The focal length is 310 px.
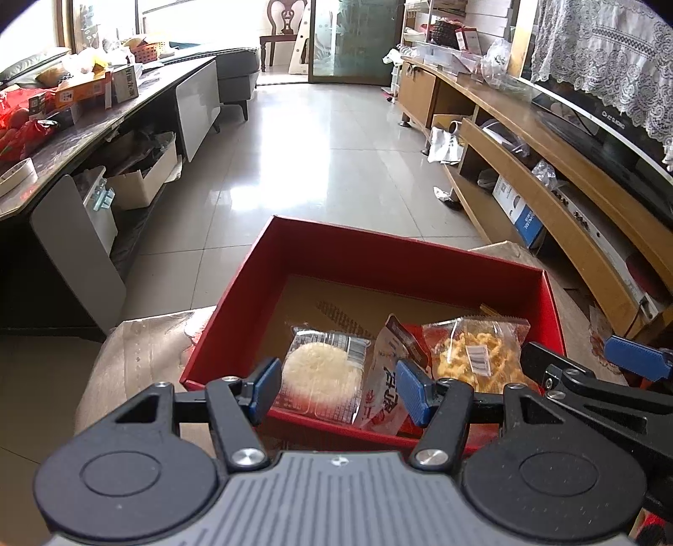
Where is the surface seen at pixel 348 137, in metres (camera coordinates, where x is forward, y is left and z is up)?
(1.241, -0.038, 0.667)

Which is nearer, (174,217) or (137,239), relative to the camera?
(137,239)

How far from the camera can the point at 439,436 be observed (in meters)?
0.068

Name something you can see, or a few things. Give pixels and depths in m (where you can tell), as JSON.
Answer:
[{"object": "red-and-white packet", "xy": [387, 377], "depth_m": 0.204}, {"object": "shallow red cardboard box", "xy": [378, 260], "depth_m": 0.289}, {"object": "clear-wrapped pale round cake", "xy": [321, 371]}]

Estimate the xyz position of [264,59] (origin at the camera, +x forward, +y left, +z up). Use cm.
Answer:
(234.0, 72.4, 224.6)

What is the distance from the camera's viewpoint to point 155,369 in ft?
0.786

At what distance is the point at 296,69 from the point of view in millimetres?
2180

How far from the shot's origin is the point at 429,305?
0.304m

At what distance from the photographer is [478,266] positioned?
10.57 inches

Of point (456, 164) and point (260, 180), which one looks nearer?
point (456, 164)

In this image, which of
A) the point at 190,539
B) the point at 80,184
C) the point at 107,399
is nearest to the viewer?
the point at 190,539

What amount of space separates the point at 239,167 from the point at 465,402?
1109 mm

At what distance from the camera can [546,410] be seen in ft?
0.239

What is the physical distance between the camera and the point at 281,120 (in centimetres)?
136.5

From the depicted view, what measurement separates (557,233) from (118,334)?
2.086 feet

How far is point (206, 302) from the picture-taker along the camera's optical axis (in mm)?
616

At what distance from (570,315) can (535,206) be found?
0.273 meters

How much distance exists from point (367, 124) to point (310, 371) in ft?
4.845
